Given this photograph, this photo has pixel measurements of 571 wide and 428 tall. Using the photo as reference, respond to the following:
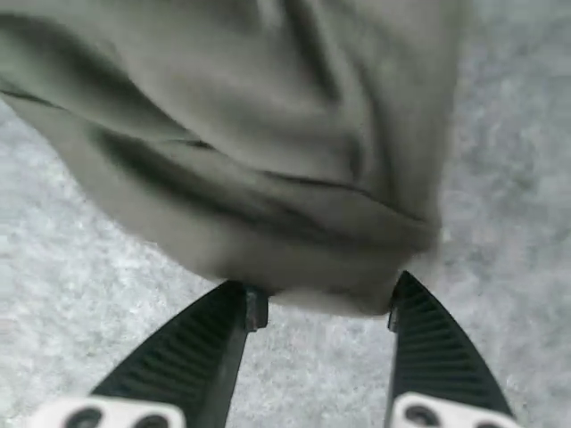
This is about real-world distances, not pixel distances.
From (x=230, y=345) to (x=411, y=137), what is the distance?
0.07 m

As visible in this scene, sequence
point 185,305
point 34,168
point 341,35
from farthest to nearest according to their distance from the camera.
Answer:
point 185,305
point 34,168
point 341,35

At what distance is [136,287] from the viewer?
131mm

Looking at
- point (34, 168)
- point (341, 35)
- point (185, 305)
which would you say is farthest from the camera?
point (185, 305)

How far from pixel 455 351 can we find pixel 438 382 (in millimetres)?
11

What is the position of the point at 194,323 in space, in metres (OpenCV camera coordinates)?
(-0.025, 0.027, 0.099)

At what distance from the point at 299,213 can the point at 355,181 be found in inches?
0.70

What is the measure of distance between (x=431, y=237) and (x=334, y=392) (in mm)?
74

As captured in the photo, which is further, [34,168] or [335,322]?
[335,322]

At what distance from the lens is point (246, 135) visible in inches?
4.00

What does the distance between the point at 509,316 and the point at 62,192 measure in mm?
142

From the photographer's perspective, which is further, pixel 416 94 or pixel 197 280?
pixel 197 280

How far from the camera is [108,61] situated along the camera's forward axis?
98 mm

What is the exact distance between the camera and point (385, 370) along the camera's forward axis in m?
0.14

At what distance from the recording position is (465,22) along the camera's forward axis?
0.298ft

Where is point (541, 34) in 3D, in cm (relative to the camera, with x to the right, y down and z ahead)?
(5.7, -4.1, 9.2)

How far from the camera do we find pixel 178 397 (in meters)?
0.08

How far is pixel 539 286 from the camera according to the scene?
124mm

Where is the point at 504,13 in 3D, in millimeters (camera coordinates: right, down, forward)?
(47, -45, 91)

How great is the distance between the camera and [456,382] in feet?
0.27

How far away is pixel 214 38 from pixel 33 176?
6.7cm

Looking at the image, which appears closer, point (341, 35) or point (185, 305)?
point (341, 35)

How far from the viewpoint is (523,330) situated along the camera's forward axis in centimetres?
13.2
